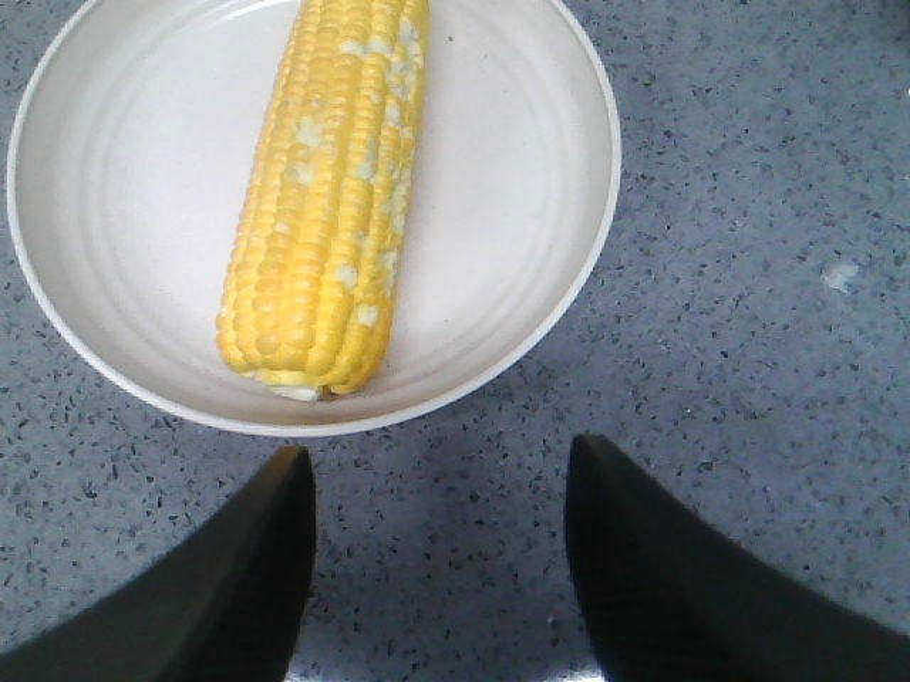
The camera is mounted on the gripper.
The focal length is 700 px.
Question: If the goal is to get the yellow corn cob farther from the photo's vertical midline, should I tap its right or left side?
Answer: right

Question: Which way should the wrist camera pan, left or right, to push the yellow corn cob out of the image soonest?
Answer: right

